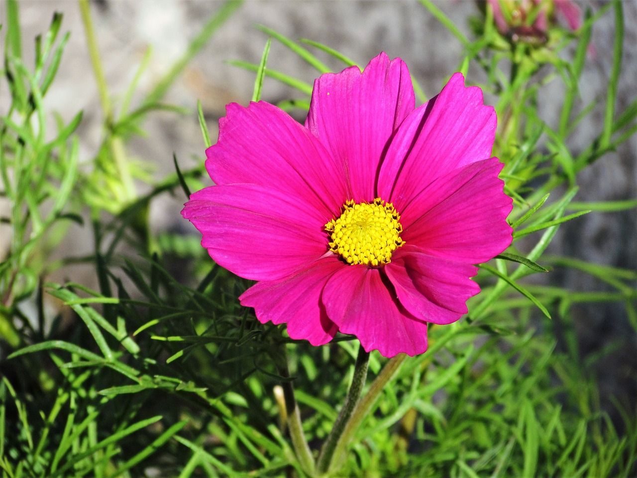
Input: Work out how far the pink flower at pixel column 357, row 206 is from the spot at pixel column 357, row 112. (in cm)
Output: 2.1 cm
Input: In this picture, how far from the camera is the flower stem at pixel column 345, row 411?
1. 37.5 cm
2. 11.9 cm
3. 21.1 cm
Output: 3
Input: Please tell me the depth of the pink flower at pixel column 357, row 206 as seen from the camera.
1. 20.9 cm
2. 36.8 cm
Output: 1
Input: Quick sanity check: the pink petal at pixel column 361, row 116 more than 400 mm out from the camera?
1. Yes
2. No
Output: 2
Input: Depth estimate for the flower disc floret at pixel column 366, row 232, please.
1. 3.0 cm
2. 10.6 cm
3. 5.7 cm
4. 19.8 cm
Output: 4
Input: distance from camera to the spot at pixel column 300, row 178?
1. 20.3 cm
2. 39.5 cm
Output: 1
